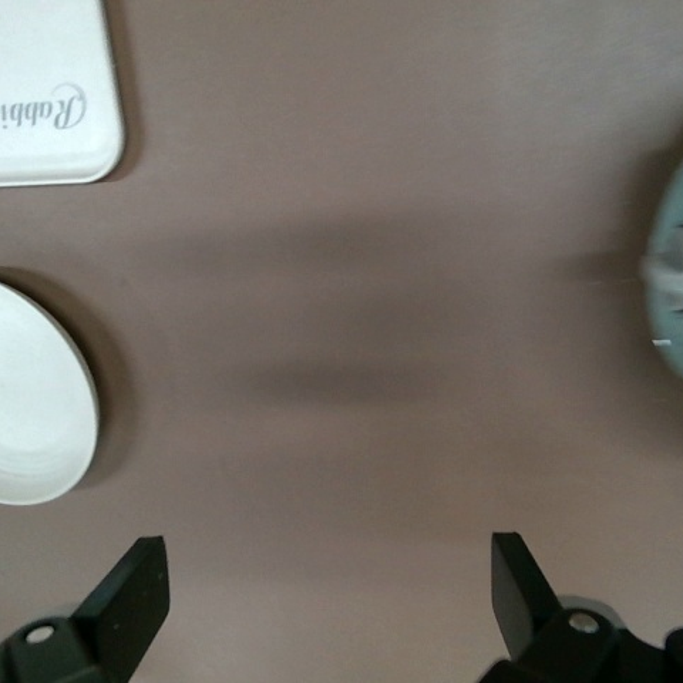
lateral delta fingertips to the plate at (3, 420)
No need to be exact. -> left: 292 mm
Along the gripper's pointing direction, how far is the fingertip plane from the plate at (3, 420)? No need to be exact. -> approximately 295 mm
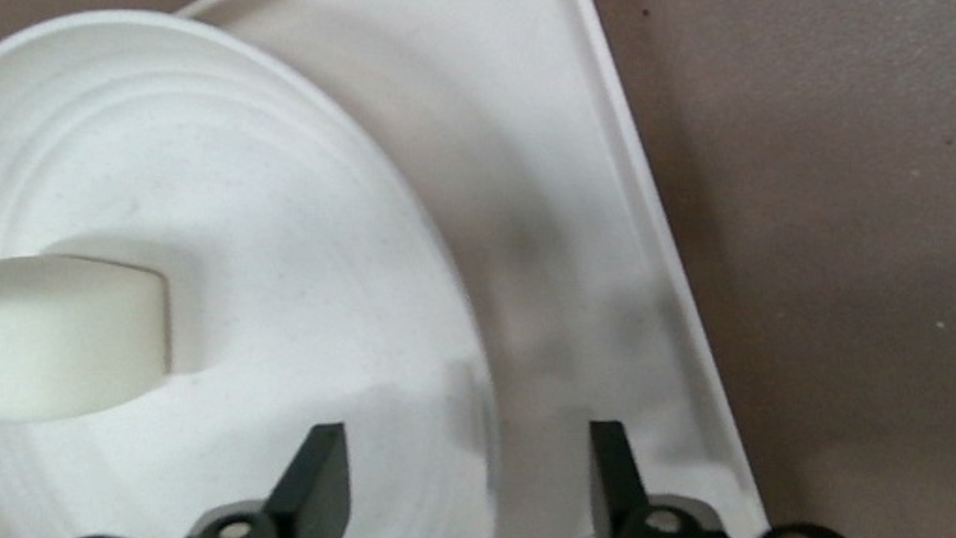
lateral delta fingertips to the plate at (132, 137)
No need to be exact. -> left: 91 mm
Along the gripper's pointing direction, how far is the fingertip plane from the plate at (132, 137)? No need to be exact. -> approximately 38 mm
